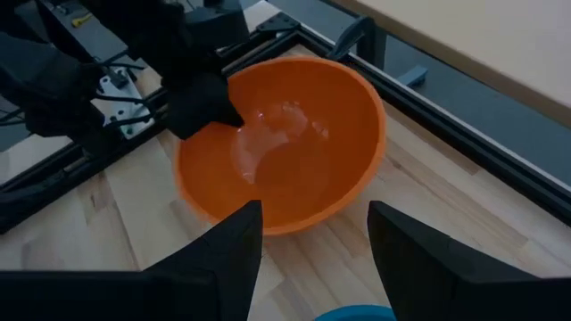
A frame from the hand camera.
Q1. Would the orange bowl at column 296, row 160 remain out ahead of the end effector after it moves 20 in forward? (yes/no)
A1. No.

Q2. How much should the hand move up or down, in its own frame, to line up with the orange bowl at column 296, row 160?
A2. 2.8 in down.

